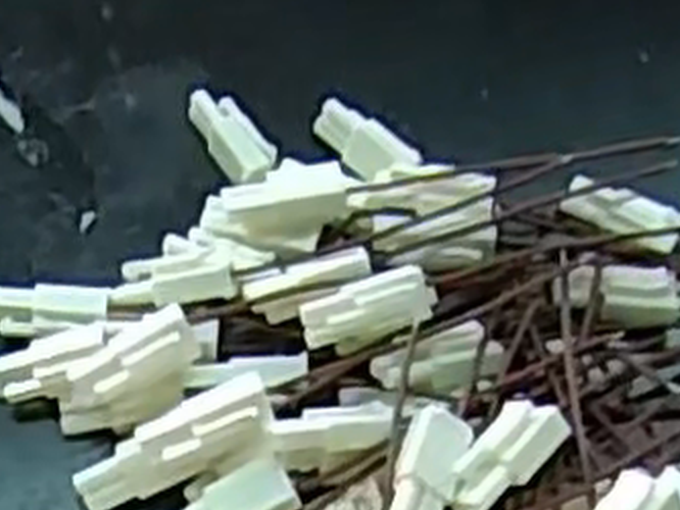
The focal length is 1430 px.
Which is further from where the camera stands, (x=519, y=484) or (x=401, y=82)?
(x=401, y=82)

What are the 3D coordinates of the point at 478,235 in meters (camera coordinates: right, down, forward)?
(0.028, -0.004, 0.292)

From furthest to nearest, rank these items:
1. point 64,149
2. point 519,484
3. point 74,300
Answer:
point 64,149 > point 74,300 > point 519,484

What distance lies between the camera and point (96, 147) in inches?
12.36

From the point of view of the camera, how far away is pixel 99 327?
278 millimetres

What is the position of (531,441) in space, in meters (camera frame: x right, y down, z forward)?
(0.034, 0.033, 0.261)

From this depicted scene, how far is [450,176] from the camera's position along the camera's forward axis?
296 mm

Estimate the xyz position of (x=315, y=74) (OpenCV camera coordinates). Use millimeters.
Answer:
(-6, -41, 326)

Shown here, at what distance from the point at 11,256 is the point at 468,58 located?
0.11 m

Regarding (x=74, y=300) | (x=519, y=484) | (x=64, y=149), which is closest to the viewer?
(x=519, y=484)

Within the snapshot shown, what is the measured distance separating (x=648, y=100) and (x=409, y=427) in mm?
113

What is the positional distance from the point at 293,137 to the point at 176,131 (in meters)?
0.03

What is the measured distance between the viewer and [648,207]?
30.8 cm

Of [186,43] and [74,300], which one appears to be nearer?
[74,300]

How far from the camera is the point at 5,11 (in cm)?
33.0

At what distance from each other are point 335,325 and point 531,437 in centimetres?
4.2

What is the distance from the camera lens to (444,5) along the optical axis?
13.37 inches

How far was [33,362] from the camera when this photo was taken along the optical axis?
0.909ft

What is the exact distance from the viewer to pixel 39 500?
0.28 m

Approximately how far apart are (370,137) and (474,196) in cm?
3.0

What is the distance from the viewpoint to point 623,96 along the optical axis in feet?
1.09

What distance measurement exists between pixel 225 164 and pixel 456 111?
2.20 inches

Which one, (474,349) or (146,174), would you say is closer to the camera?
(474,349)
